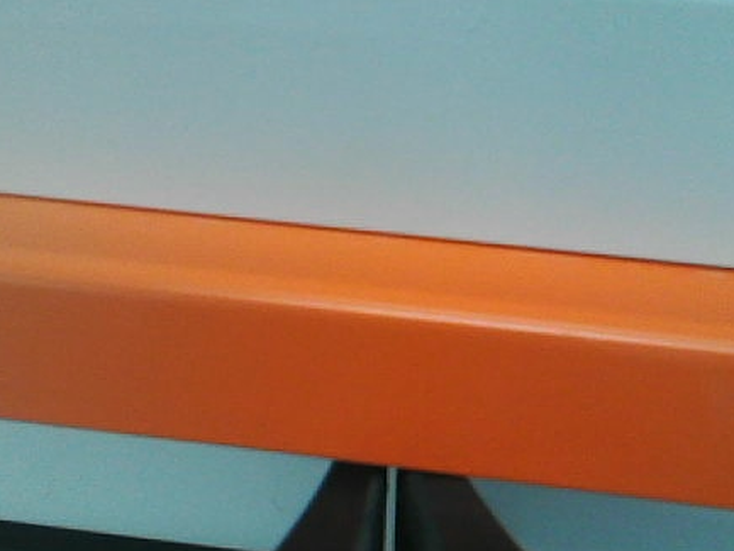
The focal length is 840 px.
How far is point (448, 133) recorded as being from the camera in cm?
11.7

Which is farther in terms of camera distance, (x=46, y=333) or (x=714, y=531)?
(x=714, y=531)

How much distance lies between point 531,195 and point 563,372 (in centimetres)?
2.8

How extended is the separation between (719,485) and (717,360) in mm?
15

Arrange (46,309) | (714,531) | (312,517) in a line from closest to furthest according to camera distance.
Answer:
(312,517)
(46,309)
(714,531)

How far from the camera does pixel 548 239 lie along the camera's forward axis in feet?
0.400

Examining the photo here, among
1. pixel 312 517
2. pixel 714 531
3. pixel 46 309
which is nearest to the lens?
pixel 312 517

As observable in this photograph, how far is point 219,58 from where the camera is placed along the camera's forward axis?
118 millimetres

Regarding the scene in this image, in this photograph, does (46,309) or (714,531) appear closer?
(46,309)

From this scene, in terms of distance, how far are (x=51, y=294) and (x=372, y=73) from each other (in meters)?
0.052

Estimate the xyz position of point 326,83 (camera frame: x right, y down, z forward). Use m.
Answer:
(-0.005, -0.027, 0.117)

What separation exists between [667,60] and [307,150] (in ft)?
0.164

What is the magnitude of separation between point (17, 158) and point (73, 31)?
0.070 feet

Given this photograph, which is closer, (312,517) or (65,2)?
(312,517)

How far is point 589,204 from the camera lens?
11.8 cm

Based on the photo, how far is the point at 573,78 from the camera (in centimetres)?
11.2

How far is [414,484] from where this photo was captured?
100 millimetres

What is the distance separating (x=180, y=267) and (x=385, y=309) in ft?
0.098

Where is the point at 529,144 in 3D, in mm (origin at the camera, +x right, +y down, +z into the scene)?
(23, -18, 116)

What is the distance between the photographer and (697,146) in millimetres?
111

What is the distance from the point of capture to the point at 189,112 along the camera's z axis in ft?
0.397

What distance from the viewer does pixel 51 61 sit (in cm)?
12.1

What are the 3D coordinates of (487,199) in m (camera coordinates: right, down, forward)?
(0.017, -0.011, 0.120)
